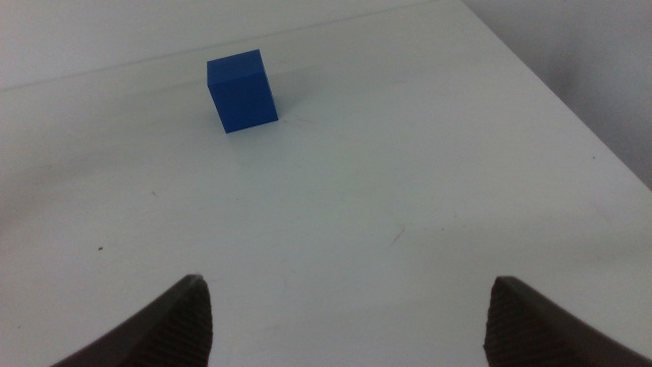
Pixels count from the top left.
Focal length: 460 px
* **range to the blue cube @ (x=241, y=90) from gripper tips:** 0.324 m.
